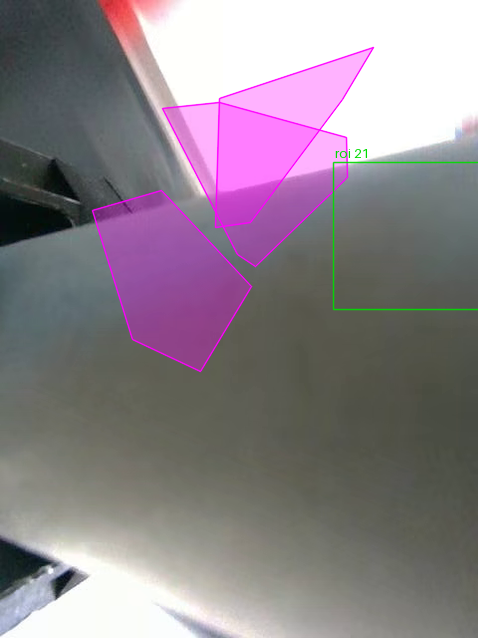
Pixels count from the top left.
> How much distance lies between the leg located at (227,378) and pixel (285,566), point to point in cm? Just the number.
2.1
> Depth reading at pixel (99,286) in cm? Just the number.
5.5
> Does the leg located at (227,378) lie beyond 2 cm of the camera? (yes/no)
Yes.
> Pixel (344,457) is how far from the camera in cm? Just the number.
3.8
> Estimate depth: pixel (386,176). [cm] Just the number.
4.3
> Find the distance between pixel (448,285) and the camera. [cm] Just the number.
3.6
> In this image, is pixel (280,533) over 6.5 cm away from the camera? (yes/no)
No.
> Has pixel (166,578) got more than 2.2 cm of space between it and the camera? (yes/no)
Yes.
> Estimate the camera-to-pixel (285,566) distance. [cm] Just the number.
4.2
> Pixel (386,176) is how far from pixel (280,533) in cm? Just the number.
4.0
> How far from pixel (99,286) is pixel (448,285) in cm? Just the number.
4.3
